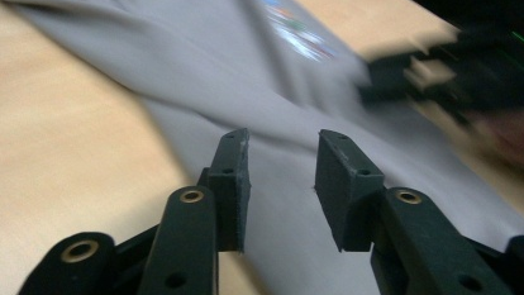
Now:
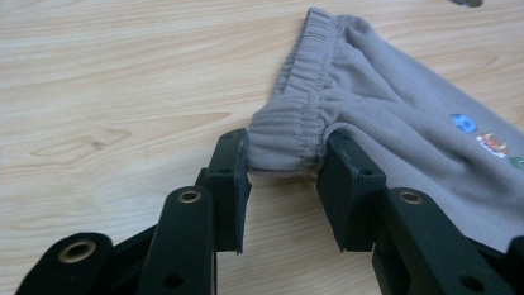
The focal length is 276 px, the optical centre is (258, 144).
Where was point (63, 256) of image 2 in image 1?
on the gripper
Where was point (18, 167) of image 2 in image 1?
out of view
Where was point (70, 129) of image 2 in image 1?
out of view
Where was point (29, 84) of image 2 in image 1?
out of view
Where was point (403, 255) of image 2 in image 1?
on the gripper
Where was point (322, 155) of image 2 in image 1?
moved
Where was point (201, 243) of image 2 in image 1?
on the gripper
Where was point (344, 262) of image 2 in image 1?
out of view
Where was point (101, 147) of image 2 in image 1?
out of view
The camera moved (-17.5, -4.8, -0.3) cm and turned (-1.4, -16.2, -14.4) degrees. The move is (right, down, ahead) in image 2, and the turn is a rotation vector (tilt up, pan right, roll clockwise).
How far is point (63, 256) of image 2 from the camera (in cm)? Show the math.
In image 1: it moves with the camera, so can't triangulate
Depth by eye ≈ 5.6 cm
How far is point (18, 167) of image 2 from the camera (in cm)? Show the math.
In image 1: out of view, so can't triangulate
Depth by eye ≈ 17.4 cm
